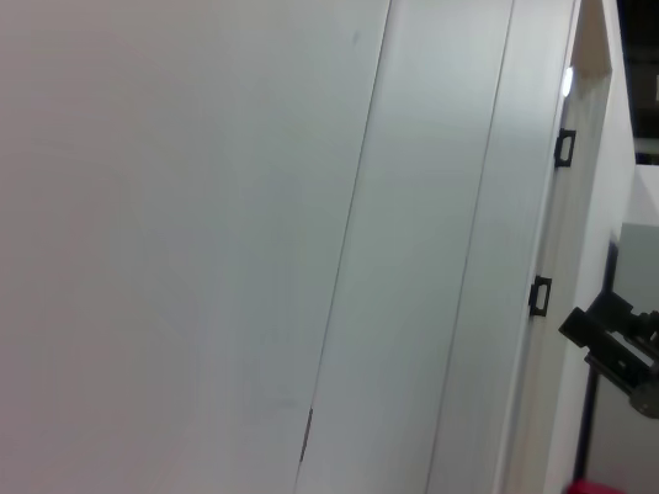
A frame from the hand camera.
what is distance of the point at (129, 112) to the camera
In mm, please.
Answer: Close to 357 millimetres.
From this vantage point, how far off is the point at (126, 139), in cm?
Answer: It's 35.7 centimetres away.
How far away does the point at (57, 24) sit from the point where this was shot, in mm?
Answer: The depth is 315 millimetres.
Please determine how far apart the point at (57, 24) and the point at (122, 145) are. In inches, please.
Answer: Around 2.5 inches, point to point.
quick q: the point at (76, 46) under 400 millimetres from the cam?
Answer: yes
